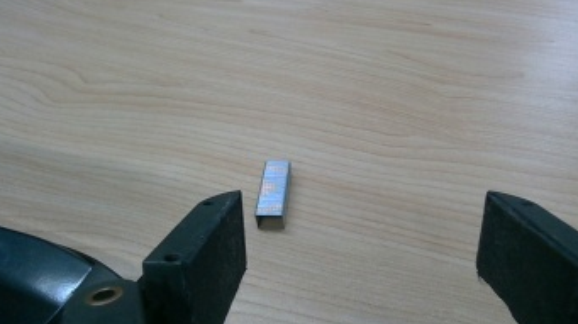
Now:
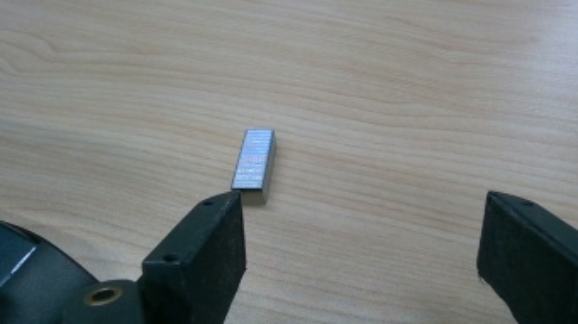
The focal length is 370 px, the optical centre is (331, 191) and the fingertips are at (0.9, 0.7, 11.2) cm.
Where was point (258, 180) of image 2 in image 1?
[278, 208]
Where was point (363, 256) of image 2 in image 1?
[371, 276]
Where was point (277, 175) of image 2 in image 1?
[293, 202]
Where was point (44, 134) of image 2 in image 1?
[83, 163]
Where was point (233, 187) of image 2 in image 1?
[256, 214]
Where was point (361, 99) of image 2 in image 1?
[366, 131]
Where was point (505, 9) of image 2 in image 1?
[496, 44]
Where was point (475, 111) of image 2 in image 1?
[468, 143]
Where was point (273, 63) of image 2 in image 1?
[286, 96]
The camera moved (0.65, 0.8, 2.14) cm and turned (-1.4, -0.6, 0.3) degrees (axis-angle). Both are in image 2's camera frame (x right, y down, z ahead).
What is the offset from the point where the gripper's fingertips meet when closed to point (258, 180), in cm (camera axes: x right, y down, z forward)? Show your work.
In image 1: (278, 208)
Lens distortion: small
Without the rotation = (278, 208) rotated by (1.4, 0.6, -0.3) degrees = (282, 199)
Shift in x = 282 - 258 = 24 px
Pixels from centre = 282 - 331 = -49 px
Depth = (focal length · move right - pixels from centre · move ahead) / shift = (370 · 0.65 - (-49) · 2.14) / 24 = (240.5 - (-104.86)) / 24 = 345.36 / 24 = 14.4 cm
Right of the camera = (x - centre x) · depth / focal length = (258 - 331) · 14.4 / 370 = -2.8 cm
Down from the camera = (y - centre y) · depth / focal length = (180 - 191) · 14.4 / 370 = -0.4 cm
Offset = (right, down, depth) - fingertips = (-2.8, -0.4, 14.4) - (0.9, 0.7, 11.2) = (-3.7, -1.1, 3.2) cm
Would closing now pinch that exact spot? no
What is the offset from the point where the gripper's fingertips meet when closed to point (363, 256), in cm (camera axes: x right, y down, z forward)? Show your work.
In image 1: (371, 276)
Lens distortion: small
Without the rotation = (371, 276) rotated by (1.4, 0.6, -0.3) degrees = (375, 266)
Shift in x = 375 - 363 = 12 px
Pixels from centre = 375 - 331 = 44 px
Depth = (focal length · move right - pixels from centre · move ahead) / shift = (370 · 0.65 - 44 · 2.14) / 12 = (240.5 - 94.16) / 12 = 146.34 / 12 = 12.2 cm
Right of the camera = (x - centre x) · depth / focal length = (363 - 331) · 12.2 / 370 = 1.1 cm
Down from the camera = (y - centre y) · depth / focal length = (256 - 191) · 12.2 / 370 = 2.1 cm
Offset = (right, down, depth) - fingertips = (1.1, 2.1, 12.2) - (0.9, 0.7, 11.2) = (0.2, 1.4, 1.0) cm
Would closing now pinch that exact spot? maybe
